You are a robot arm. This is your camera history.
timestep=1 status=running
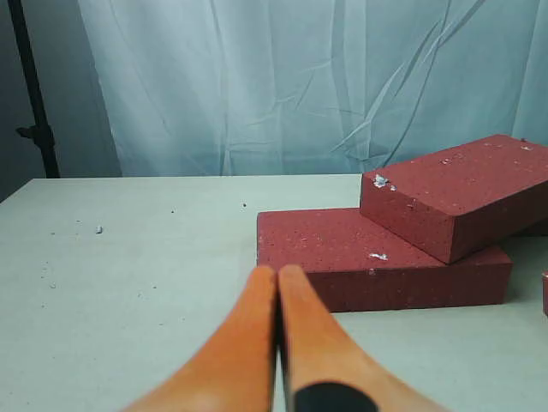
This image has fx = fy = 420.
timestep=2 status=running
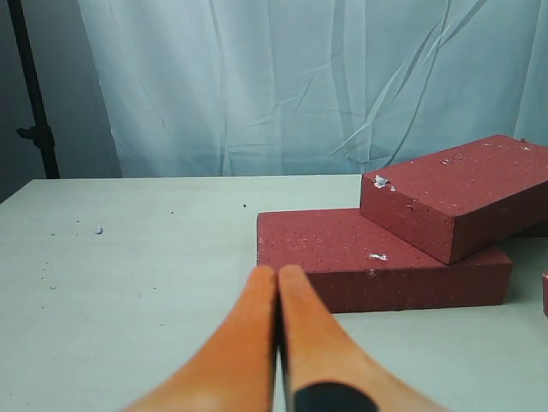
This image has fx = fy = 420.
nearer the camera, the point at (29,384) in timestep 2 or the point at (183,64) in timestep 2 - The point at (29,384) in timestep 2
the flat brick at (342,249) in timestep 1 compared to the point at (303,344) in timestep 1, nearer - The point at (303,344) in timestep 1
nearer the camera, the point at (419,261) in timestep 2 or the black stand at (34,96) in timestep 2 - The point at (419,261) in timestep 2
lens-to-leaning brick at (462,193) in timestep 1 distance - 16.1 inches
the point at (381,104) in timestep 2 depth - 26.6 inches
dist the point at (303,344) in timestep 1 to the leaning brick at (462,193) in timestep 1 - 14.8 inches
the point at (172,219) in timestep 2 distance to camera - 22.9 inches
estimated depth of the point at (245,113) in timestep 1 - 27.2 inches
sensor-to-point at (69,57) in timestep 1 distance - 26.7 inches
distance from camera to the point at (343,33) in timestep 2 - 24.8 inches
